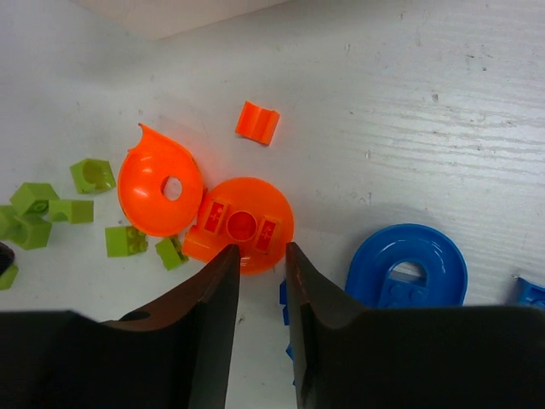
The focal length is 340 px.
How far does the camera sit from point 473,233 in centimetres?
14.3

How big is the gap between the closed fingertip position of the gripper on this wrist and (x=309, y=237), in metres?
0.026

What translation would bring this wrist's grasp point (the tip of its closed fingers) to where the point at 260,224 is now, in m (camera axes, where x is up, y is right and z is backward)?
(0.011, -0.001, -0.006)

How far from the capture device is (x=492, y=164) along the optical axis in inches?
5.50

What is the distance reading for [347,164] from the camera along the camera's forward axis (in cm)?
15.6

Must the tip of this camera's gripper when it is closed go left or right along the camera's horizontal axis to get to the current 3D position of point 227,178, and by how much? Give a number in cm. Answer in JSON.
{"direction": "left", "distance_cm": 1.8}

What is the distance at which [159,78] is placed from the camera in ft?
0.592

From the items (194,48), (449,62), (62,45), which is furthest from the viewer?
(62,45)

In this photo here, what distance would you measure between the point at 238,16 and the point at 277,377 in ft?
0.597

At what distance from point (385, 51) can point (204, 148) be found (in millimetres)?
98

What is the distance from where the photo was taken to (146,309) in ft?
0.258

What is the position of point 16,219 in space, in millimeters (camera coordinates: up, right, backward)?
(-7, -153, -197)

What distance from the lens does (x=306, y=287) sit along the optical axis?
0.092 metres

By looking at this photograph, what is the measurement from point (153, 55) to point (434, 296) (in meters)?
0.182

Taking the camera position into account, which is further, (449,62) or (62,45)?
(62,45)

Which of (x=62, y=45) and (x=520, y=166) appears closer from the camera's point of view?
(x=520, y=166)

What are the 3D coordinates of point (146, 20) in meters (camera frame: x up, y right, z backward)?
(0.087, -0.060, -0.156)

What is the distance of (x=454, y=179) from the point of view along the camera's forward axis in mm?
144

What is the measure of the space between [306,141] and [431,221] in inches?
2.63

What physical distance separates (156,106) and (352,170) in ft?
0.361

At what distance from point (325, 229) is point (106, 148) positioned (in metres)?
0.133

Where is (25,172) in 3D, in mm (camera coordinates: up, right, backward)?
(22, -157, -209)

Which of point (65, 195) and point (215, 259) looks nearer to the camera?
point (215, 259)

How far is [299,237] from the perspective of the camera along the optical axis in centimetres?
16.4

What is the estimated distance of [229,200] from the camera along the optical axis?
0.521ft

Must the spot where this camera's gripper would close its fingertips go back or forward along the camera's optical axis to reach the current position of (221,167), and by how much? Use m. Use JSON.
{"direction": "forward", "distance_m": 0.024}

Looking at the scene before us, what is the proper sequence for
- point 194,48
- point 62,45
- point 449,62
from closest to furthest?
point 449,62 → point 194,48 → point 62,45
